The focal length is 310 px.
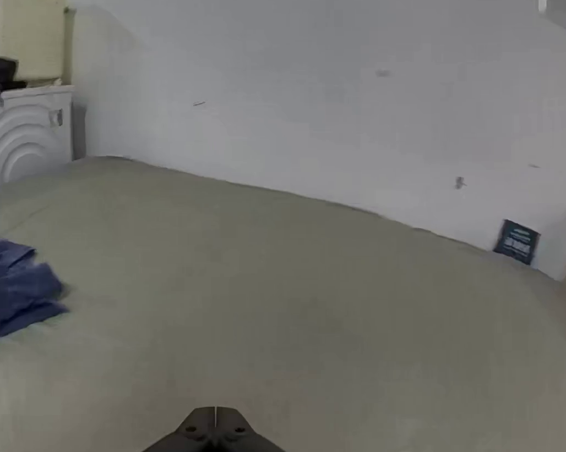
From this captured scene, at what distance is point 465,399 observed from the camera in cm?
33.3

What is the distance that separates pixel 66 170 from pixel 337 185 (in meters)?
0.991

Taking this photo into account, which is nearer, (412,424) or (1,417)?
(1,417)

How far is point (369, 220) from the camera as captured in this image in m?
0.952

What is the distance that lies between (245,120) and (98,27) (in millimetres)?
861

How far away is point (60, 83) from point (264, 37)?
971 millimetres

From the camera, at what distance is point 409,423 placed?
0.290 m

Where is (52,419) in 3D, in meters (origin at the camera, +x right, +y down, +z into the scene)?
(-0.212, 0.180, 0.198)

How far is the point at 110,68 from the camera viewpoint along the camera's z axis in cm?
115.5

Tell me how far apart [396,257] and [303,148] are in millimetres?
541

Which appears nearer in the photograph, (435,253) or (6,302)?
(6,302)

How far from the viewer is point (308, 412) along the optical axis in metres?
0.286

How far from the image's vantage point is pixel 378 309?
1.624 ft

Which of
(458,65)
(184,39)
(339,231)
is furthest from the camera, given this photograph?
(184,39)

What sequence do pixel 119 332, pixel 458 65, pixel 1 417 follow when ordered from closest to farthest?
pixel 1 417 < pixel 119 332 < pixel 458 65

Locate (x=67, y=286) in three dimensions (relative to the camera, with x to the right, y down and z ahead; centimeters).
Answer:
(-32.0, 8.3, 38.6)

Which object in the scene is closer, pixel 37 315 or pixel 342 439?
pixel 342 439

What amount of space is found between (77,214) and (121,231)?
6.34 inches

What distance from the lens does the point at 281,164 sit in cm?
113.3

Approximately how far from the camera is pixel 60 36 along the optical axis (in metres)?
1.036

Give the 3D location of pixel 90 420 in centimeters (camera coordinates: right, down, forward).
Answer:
(-17.5, 18.0, 21.2)

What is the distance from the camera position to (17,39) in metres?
0.828

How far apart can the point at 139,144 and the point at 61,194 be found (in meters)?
0.575
